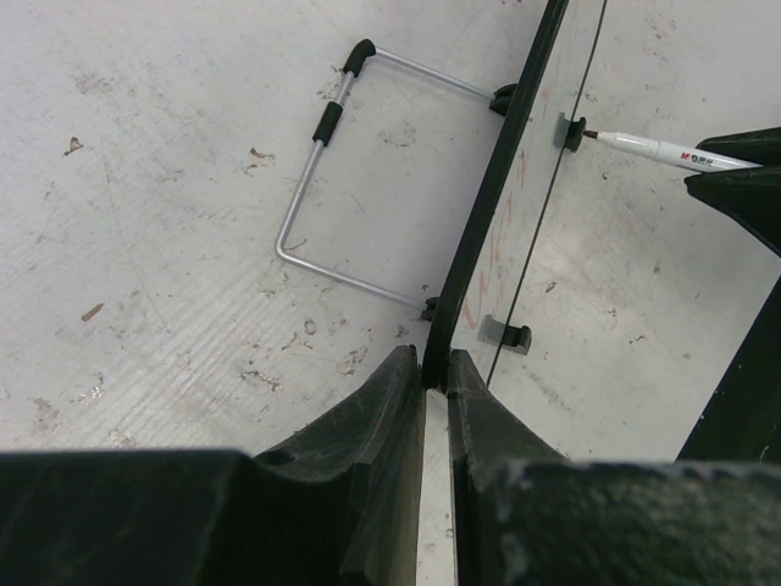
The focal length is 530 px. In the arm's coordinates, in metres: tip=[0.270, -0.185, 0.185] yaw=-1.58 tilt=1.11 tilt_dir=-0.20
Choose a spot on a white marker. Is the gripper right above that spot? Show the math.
White marker: pixel (668, 153)
Going straight down, the gripper lands at: (341, 379)
Gap right in the picture ≈ 0.130 m
Gap up in the picture ≈ 0.105 m
Picture right, in the arm's axes = (cos(yaw), sin(yaw)) = (cos(-1.58), sin(-1.58)) = (-0.009, -1.000)
Picture up, in the arm's axes = (-sin(yaw), cos(yaw)) = (1.000, -0.009)
Move = gap right · picture right + gap up · picture up = 0.130 · (-0.009, -1.000) + 0.105 · (1.000, -0.009) = (0.104, -0.131) m
New position = tip + move = (0.270, -0.185) + (0.104, -0.131) = (0.374, -0.316) m
Length of the move = √(0.104² + (-0.131)²) = 0.167 m
Lined up (within 0.02 m)? 0.167 ≥ 0.02, so no
